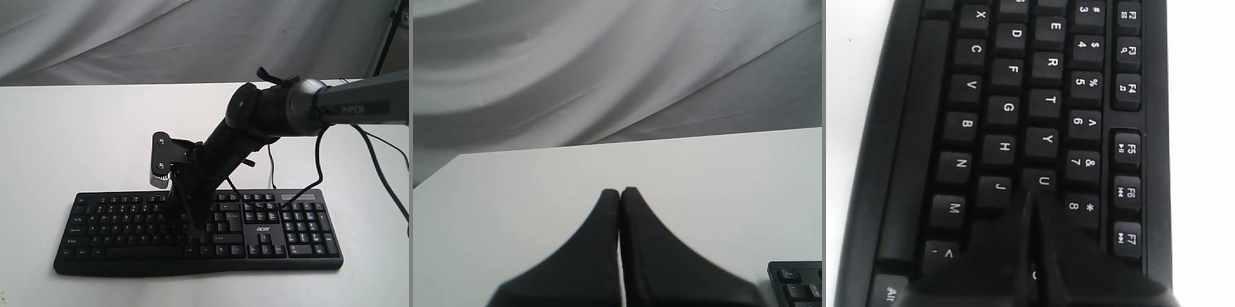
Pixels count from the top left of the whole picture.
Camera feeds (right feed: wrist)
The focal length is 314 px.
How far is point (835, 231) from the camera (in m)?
0.156
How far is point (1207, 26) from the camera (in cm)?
17.5
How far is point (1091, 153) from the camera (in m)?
0.139
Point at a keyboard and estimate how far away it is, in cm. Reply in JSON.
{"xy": [1012, 76], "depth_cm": 15.0}
